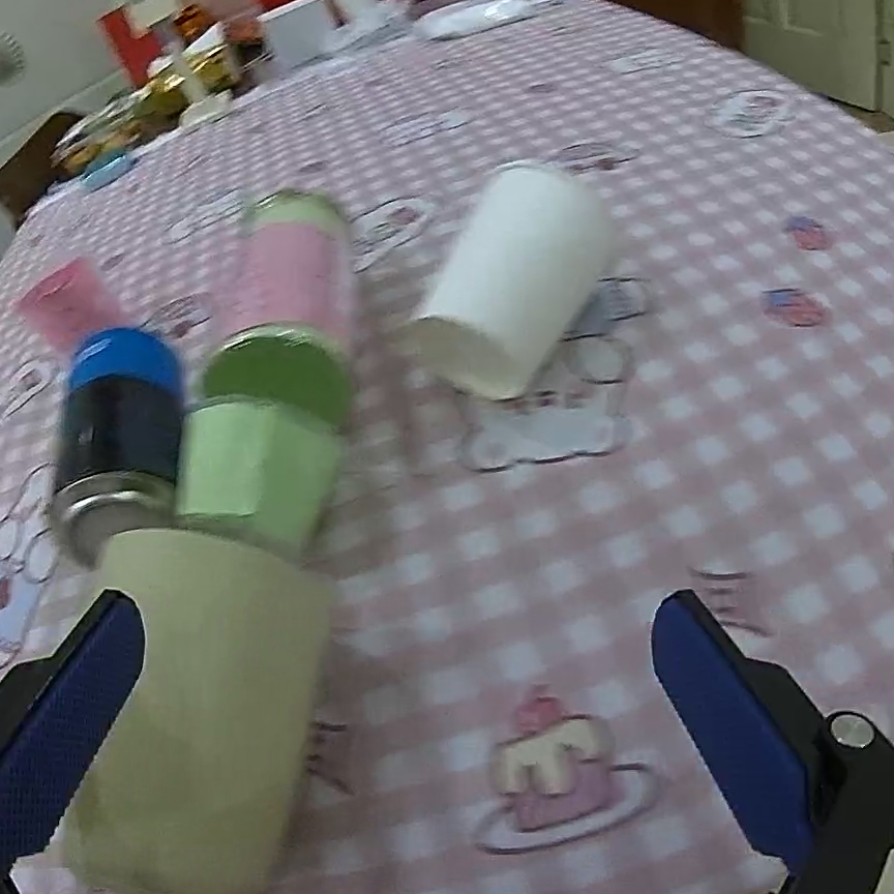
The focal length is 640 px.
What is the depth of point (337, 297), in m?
0.287
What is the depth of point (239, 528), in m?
0.219
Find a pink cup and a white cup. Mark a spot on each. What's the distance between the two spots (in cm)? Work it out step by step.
Pink cup: at (66, 306), depth ≈ 36.6 cm
White cup: at (532, 250), depth ≈ 24.9 cm
Offset across the image ≈ 26.5 cm
Depth offset = 36.6 − 24.9 = 11.7 cm
Distance = √(offset across the image² + depth offset²) = √(26.5² + 11.7²) = 29.0 cm
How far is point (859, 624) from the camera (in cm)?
16.1
